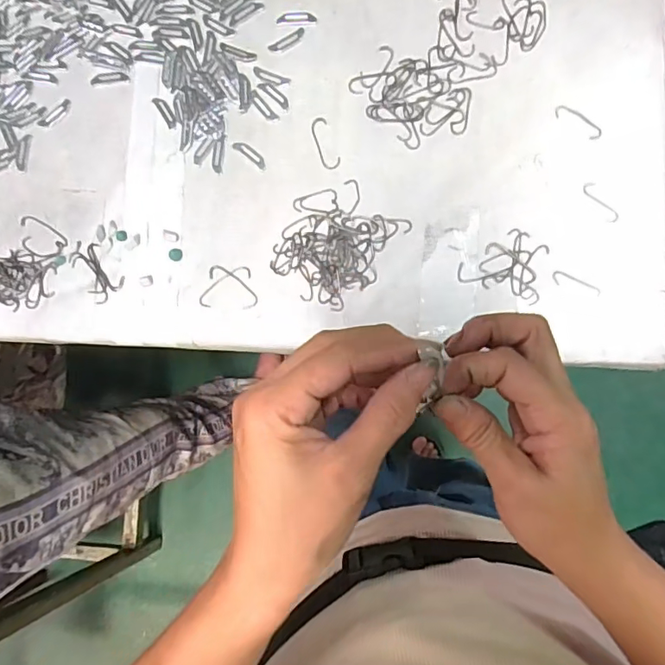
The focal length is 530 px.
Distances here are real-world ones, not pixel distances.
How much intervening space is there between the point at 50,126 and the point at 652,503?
1267 millimetres

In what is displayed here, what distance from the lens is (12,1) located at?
51.2 cm

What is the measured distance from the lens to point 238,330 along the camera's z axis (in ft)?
1.503

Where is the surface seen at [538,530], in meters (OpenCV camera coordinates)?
(0.093, 0.090, 0.240)

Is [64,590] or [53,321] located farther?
[64,590]

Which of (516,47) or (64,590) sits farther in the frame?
(64,590)

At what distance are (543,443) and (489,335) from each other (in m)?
0.056

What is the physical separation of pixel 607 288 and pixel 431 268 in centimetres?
14.5

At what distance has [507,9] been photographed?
0.468m

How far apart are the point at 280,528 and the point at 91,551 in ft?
3.719

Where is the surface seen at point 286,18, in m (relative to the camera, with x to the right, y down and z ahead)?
(-0.042, -0.286, 0.482)

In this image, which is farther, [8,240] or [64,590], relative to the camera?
[64,590]

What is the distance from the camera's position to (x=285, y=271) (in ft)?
1.522

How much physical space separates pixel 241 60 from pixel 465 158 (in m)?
0.222

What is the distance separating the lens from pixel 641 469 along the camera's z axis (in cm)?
113.7

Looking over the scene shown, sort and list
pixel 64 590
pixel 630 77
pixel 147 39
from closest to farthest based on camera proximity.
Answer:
pixel 630 77
pixel 147 39
pixel 64 590

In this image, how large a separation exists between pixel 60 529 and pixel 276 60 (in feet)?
1.855

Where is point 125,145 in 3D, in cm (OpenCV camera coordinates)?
(-18.9, -17.1, 48.5)

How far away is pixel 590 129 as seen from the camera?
1.489ft

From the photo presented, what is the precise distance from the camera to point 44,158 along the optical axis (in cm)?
49.6

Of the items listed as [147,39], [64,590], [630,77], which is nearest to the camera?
[630,77]

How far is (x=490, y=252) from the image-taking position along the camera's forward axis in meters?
0.448

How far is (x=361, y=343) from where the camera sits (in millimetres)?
225
